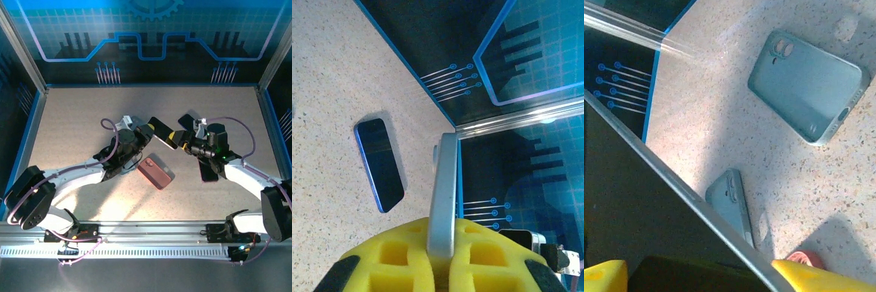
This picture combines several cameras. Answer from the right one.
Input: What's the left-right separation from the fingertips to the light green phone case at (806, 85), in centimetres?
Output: 10.7 cm right.
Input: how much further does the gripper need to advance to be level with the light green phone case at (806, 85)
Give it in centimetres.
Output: 22.6 cm.
